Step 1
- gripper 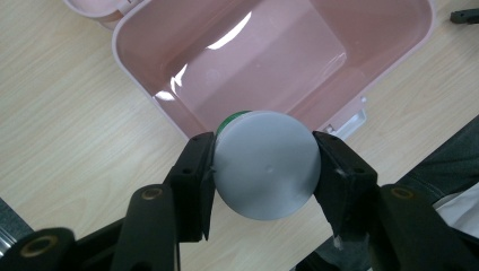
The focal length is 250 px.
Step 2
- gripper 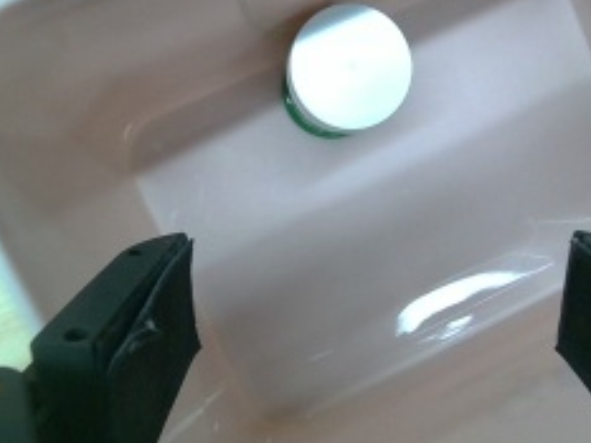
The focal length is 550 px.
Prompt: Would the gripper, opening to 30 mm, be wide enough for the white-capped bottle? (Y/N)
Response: N

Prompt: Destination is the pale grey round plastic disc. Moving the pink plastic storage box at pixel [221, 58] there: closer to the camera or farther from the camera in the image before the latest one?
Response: closer

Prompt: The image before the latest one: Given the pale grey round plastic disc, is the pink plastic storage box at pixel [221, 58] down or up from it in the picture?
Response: up

